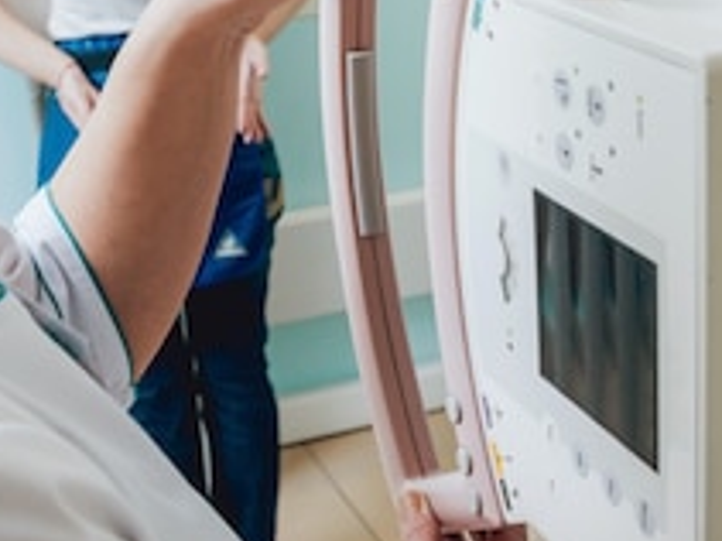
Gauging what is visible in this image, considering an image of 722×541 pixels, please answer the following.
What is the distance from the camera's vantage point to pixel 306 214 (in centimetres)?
305

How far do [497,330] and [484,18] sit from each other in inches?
6.2

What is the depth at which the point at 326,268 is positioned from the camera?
3.07 meters

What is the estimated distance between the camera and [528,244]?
825mm

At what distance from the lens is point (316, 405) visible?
3184mm

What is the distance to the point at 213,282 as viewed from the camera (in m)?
2.61

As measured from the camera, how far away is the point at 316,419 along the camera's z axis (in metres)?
3.20

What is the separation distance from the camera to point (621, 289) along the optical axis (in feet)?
2.46

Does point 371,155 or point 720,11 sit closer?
point 720,11

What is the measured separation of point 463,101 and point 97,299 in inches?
13.4

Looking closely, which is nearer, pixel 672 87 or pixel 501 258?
pixel 672 87

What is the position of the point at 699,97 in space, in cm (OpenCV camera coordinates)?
(13, -7, 66)

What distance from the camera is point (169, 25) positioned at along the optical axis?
1.07 meters

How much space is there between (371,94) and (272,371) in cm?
222

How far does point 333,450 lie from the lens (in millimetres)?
3175

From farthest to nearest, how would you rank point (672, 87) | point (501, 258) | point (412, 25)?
point (412, 25), point (501, 258), point (672, 87)

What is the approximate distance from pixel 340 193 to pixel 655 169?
1.18ft

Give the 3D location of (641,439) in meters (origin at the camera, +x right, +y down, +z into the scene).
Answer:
(0.12, 0.07, 0.76)

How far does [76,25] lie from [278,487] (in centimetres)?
85

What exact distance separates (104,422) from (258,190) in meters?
1.70

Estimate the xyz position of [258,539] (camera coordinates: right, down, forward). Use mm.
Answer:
(-154, 408, 2703)

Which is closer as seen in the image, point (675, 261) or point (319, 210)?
point (675, 261)

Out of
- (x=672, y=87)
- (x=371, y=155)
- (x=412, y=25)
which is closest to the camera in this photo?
(x=672, y=87)
